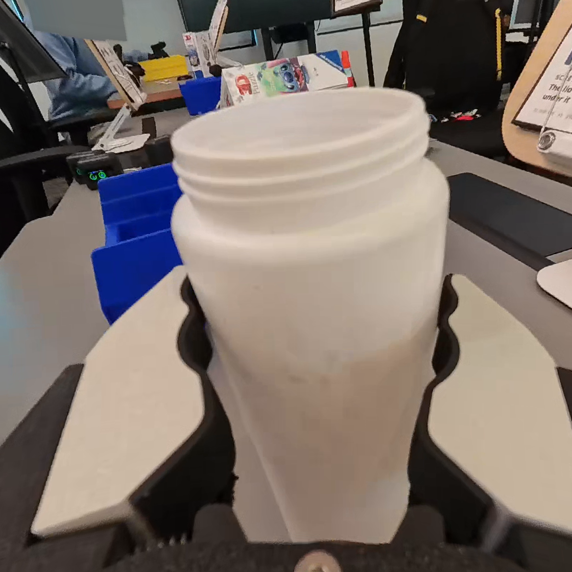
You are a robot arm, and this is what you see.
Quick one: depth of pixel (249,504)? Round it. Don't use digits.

Twenty-two centimetres.

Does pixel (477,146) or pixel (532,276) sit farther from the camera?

Pixel (477,146).

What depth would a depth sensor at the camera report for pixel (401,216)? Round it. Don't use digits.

Eight centimetres.

